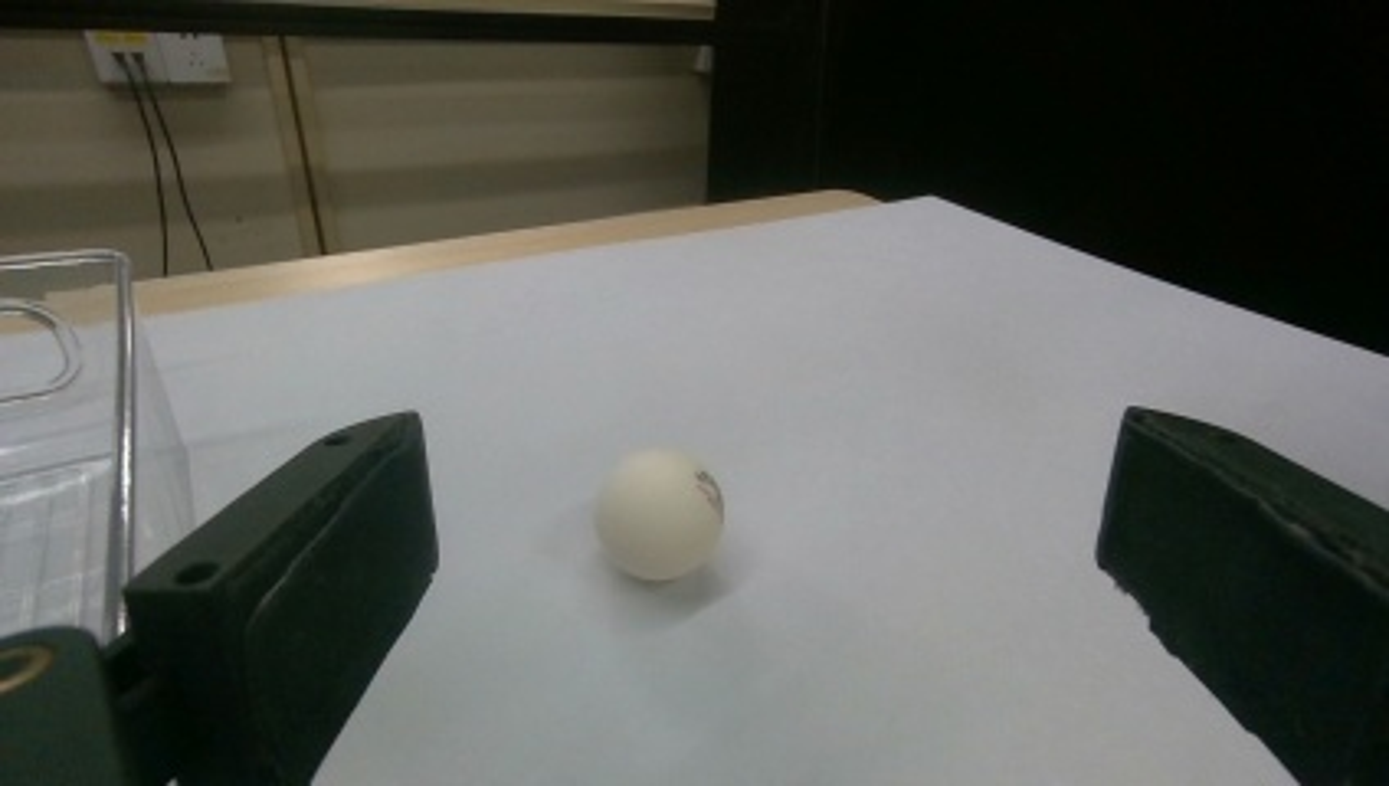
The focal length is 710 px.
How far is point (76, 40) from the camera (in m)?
1.051
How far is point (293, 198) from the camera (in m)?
1.319
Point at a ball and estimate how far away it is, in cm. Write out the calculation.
Location: (656, 512)
Edges: (658, 450), (658, 581)
Apparent span = 581 - 450 = 131 px
Actual span: about 3.8 cm
Distance from the camera = focal length * actual span / apparent span = 710 * 3.8 / 131 = 20.6 cm
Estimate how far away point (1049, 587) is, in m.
0.239
